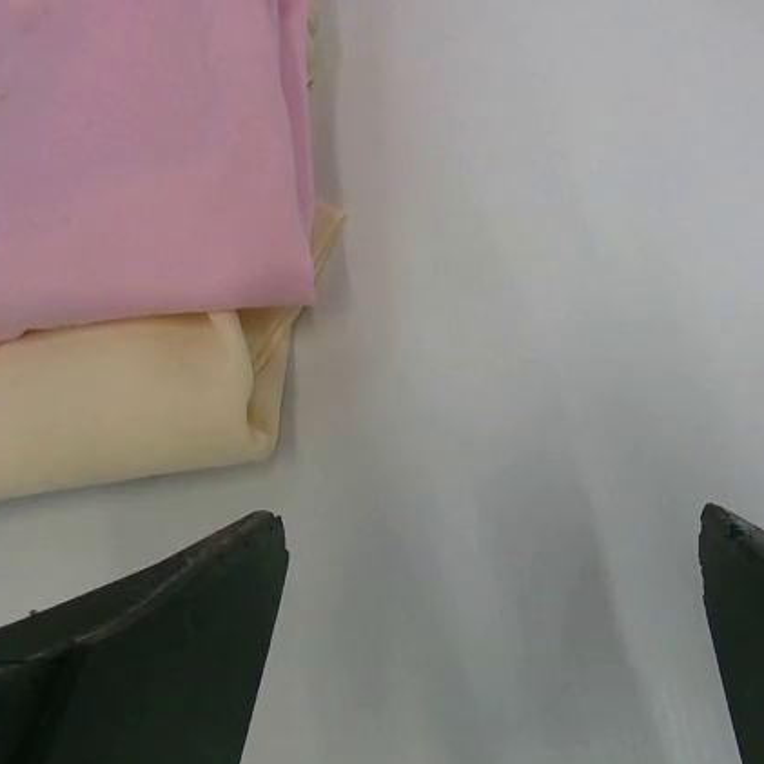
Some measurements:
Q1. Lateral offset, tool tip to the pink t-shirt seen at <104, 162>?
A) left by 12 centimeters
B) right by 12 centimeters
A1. A) left by 12 centimeters

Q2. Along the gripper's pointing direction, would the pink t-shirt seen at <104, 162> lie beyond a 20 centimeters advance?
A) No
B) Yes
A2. A) No

